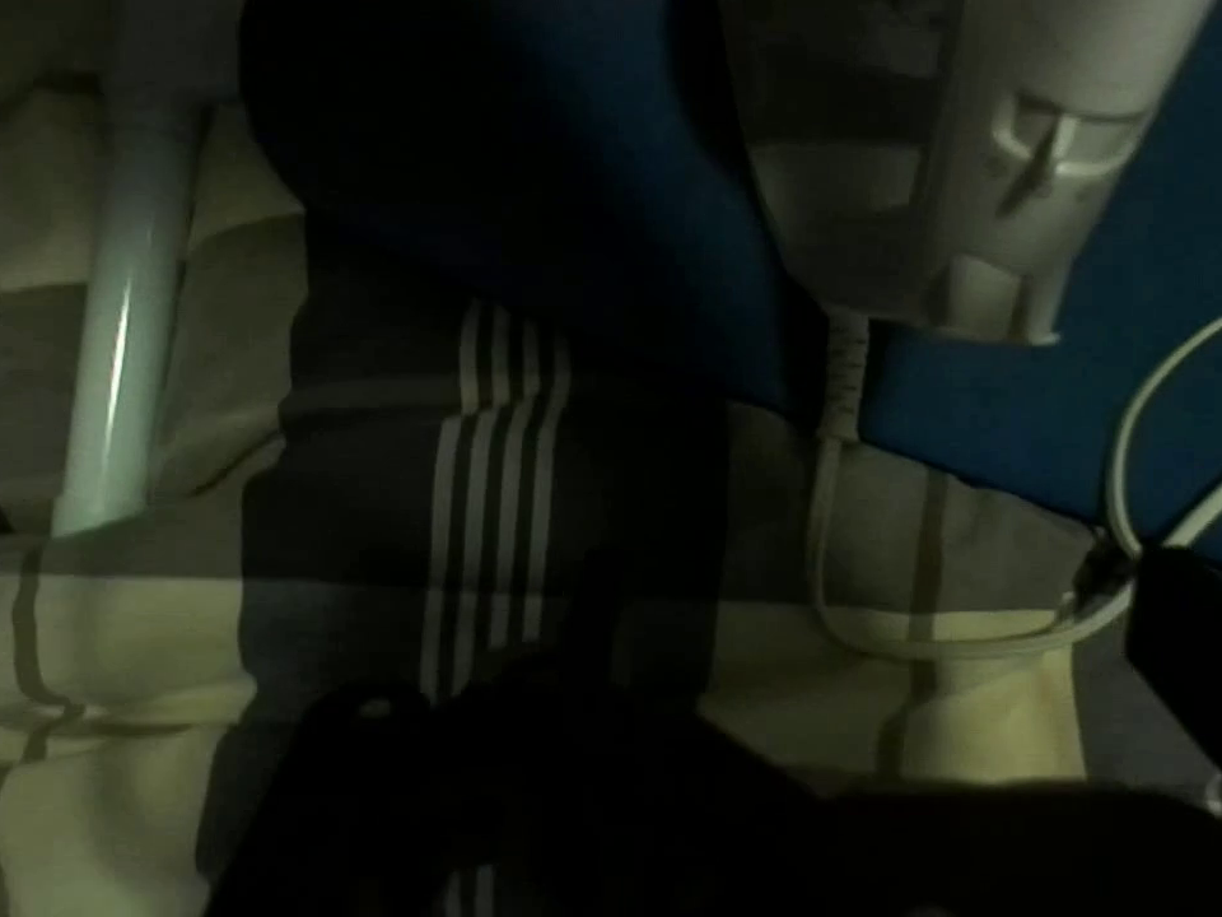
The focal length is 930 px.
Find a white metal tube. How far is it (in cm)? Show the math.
Position in the image: (125, 313)
Opposite edges: (97, 525), (161, 105)
Size in pixels = √((161 − 97)² + (525 − 105)²) = 425 px
True size ≈ 14.9 cm
Depth = focal length × true size ÷ size in pixels = 930 × 14.9 ÷ 425 = 32.6 cm
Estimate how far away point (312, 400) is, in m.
0.314
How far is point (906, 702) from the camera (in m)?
0.326
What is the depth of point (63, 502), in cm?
32.9
